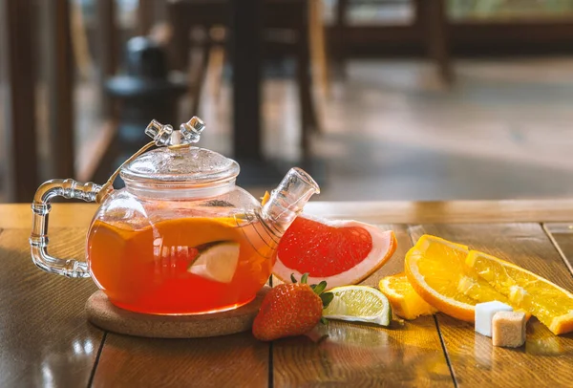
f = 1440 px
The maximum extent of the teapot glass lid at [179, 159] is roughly 3 inches.
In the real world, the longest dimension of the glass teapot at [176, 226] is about 7 inches.
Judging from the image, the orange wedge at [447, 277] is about 3 inches long.
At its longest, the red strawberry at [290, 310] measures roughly 2 inches.
